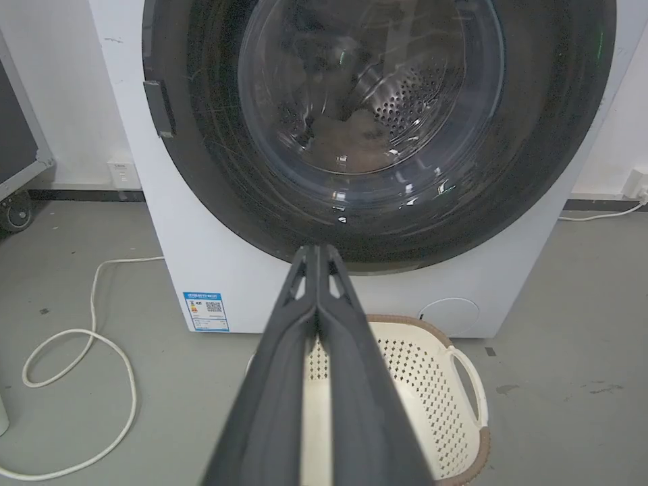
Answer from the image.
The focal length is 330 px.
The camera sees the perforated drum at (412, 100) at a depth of 17 inches.
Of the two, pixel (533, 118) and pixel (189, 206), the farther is pixel (189, 206).
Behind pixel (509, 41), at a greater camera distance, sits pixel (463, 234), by 4 inches.
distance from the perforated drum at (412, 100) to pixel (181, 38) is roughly 11 inches
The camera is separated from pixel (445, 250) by 18 inches.
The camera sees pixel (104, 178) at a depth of 41 inches.
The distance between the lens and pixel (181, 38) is 13 inches.
